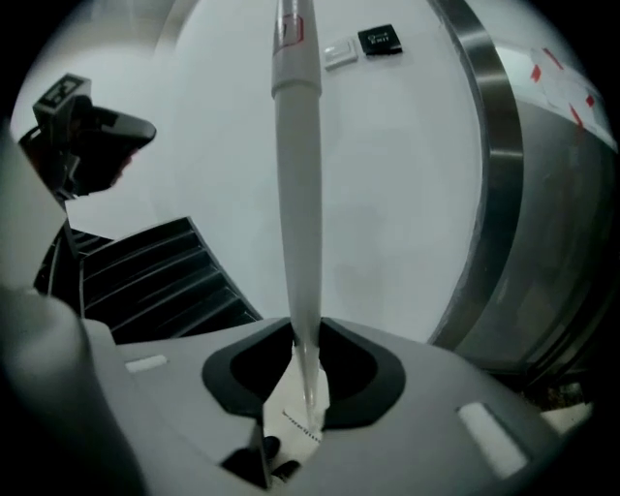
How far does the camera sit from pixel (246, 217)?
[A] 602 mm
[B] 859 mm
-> [A]
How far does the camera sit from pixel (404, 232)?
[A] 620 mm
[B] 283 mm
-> [B]
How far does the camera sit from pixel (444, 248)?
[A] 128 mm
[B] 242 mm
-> [B]
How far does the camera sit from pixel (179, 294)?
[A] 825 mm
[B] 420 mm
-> [A]
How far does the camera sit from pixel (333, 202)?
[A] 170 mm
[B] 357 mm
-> [B]
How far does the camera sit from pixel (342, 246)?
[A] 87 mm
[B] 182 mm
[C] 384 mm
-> [C]
